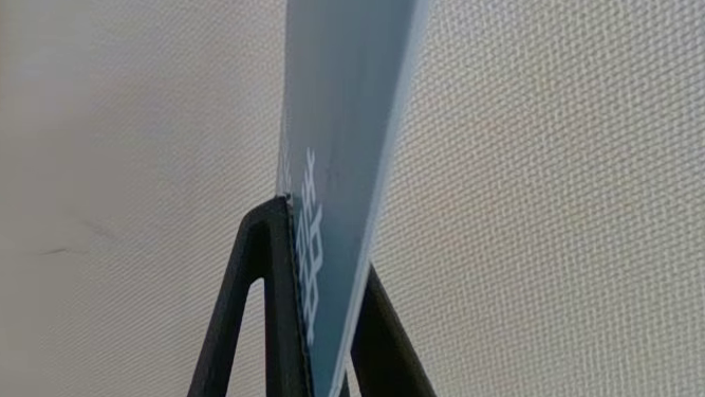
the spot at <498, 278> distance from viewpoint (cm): 14.3
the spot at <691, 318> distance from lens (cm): 13.8
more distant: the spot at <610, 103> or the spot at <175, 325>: spot at <175, 325>
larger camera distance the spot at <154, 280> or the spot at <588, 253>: spot at <154, 280>
